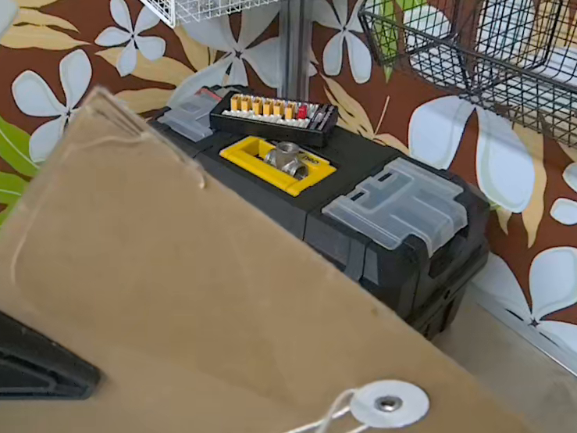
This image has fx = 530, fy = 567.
[request] Seen from the camera, which is farther off, the surface at (354,227) or the surface at (554,217)?
[reply] the surface at (554,217)
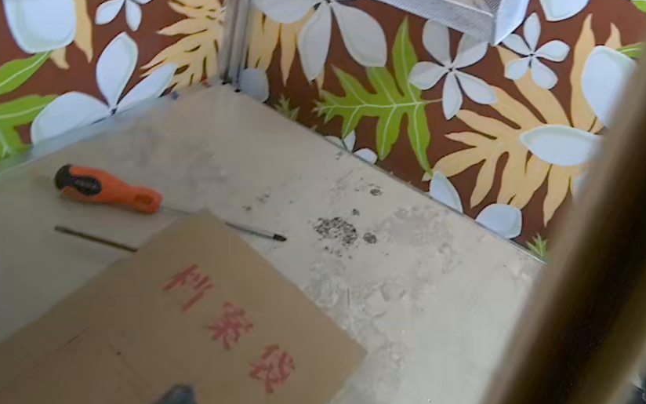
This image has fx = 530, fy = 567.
[request] Seen from the camera, which is farther off, the surface at (277,127) or the surface at (132,295)?
[reply] the surface at (277,127)
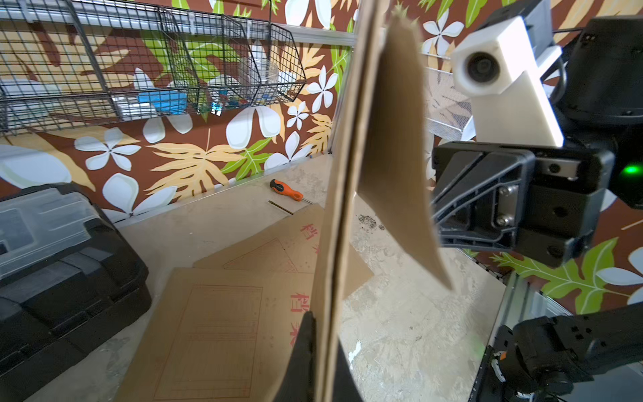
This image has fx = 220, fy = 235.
[request] Seen from the camera, which is farther off, the surface at (515,114) or the surface at (269,159)?
[reply] the surface at (269,159)
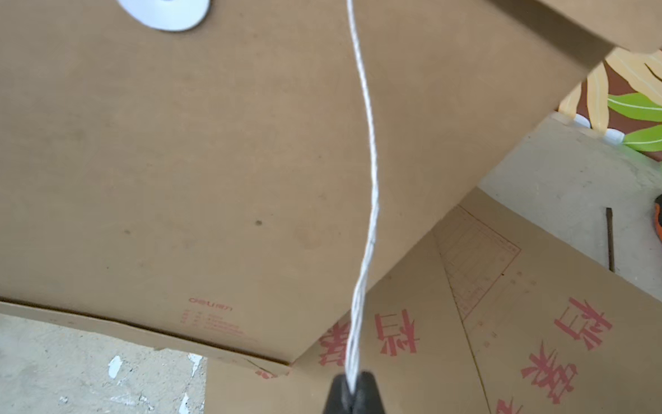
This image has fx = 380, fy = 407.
[request] Seen from the camera, which is farther off, the surface at (297,403) or the surface at (154,272)?
[reply] the surface at (297,403)
